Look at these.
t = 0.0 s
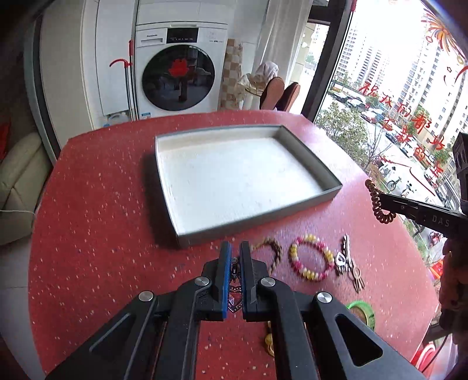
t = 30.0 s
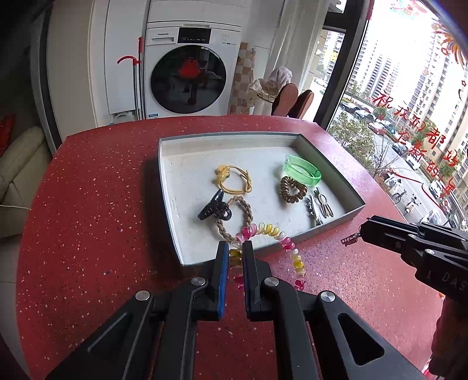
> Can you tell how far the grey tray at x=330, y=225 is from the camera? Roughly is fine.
22 cm
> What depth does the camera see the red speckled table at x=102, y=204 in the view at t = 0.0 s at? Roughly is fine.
23 cm
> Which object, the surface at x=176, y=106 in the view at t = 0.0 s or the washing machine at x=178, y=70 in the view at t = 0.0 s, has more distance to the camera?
The surface at x=176, y=106 in the view at t = 0.0 s
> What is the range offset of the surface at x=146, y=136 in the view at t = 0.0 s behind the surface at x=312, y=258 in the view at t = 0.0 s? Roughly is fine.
12 cm
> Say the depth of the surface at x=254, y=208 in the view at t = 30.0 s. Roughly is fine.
24 cm
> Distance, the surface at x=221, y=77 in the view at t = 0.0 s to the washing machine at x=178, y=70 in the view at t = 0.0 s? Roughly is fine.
32 cm
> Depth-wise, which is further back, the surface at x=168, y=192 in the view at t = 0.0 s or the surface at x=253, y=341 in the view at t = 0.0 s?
The surface at x=168, y=192 in the view at t = 0.0 s
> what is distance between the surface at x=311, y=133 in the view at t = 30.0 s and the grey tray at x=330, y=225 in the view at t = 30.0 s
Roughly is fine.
35 cm
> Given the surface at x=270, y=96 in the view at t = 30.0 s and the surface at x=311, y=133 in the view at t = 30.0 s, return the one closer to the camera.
The surface at x=311, y=133 in the view at t = 30.0 s
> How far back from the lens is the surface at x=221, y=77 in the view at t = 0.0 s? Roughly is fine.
107 cm
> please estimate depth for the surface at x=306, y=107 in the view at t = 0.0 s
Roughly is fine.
103 cm
